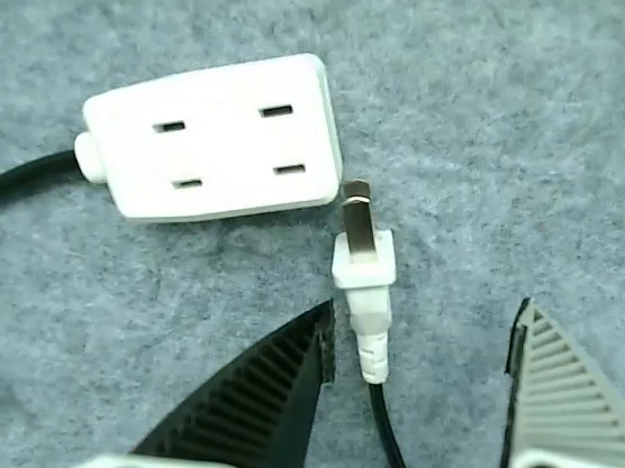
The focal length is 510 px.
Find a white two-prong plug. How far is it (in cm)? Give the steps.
Location: (363, 262)
Edges: (335, 282), (393, 282)
Size in pixels = 393 − 335 = 58 px
Physical size ≈ 1.4 cm
Distance = focal length × physical size / size in pixels = 510 × 1.4 / 58 = 12.3 cm
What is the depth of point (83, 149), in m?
0.118
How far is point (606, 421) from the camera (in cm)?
8.7
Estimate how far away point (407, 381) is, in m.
0.155
